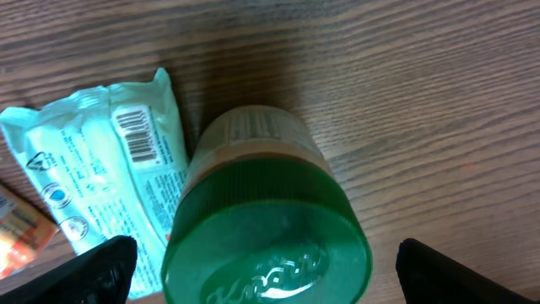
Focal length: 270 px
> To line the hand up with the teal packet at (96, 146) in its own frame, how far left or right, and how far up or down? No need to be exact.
It's 8 cm to the left and 2 cm up.
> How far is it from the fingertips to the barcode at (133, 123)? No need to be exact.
approx 8 cm
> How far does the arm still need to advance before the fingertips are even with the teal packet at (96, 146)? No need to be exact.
About 4 cm.
